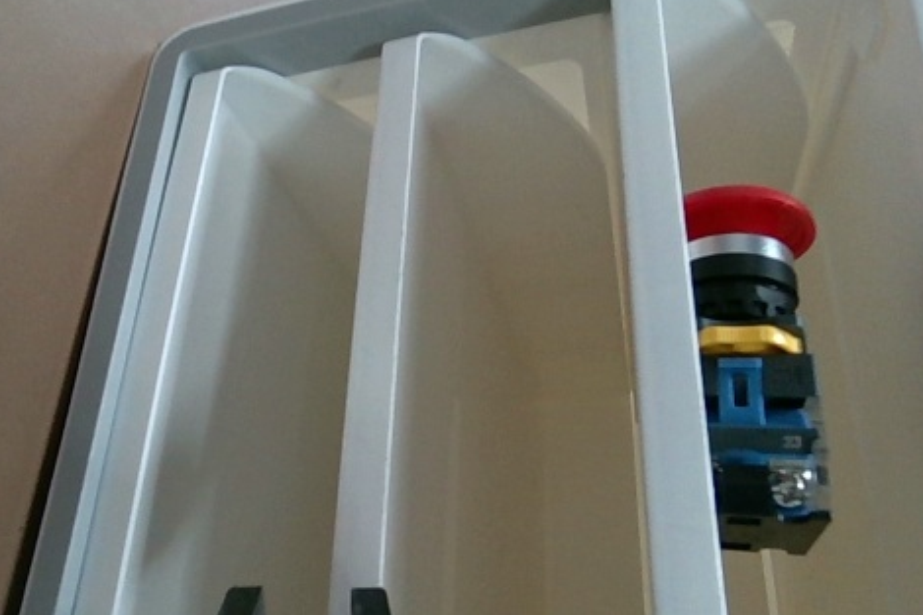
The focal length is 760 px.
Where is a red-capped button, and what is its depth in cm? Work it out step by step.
Location: (727, 209)
Endpoints: (685, 207), (815, 227)
Size in pixels = √((815 - 685)² + (227 - 207)²) = 132 px
Actual size ≈ 3.0 cm
Distance = focal length · actual size / size in pixels = 760 · 3.0 / 132 = 17.3 cm
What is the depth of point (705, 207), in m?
0.178
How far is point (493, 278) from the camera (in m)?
0.319
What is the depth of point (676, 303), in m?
0.167
